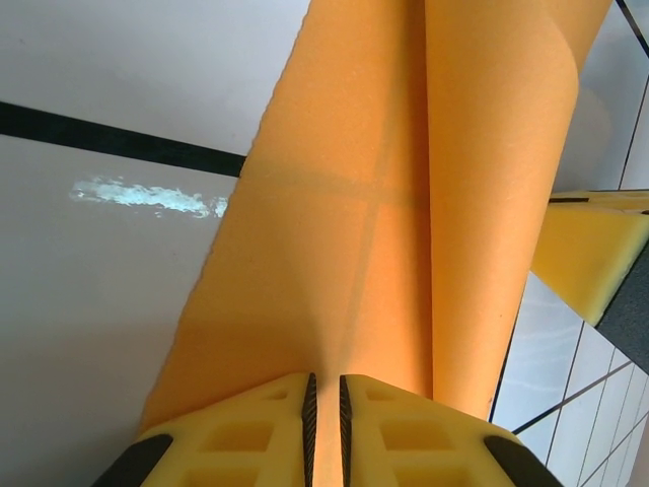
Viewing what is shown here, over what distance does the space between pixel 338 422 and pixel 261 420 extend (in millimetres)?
40

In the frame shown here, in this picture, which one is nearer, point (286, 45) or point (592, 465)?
point (286, 45)

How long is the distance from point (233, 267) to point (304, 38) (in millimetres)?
45

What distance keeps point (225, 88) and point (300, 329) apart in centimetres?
5.1

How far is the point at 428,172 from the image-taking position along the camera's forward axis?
4.18 inches

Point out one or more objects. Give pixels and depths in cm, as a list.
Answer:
- orange sheet (345,223): 9.1 cm

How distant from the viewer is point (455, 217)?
97 mm

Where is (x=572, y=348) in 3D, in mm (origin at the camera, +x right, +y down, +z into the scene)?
(145, 59, 230)

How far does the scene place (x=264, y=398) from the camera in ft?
0.26

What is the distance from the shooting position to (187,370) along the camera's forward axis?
0.07 m

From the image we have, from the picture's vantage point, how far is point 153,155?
62 millimetres

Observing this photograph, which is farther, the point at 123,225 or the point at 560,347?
the point at 560,347

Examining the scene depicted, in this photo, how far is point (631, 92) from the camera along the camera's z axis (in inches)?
7.99

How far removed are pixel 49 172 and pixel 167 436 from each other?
0.04 metres

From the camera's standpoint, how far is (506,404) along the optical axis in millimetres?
181

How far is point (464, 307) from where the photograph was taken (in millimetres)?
105

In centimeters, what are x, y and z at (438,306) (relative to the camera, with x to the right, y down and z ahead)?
(3.2, 1.7, 11.0)

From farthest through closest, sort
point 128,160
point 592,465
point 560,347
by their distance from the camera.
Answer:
point 592,465, point 560,347, point 128,160
